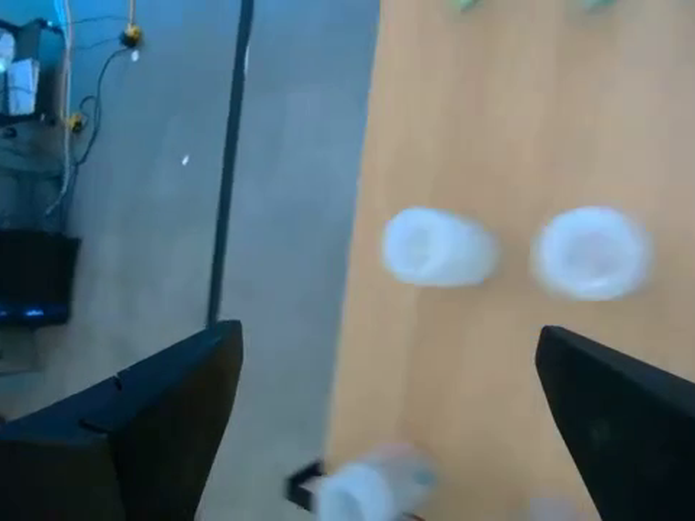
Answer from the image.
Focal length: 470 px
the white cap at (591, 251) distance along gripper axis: 5 cm
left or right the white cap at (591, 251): right
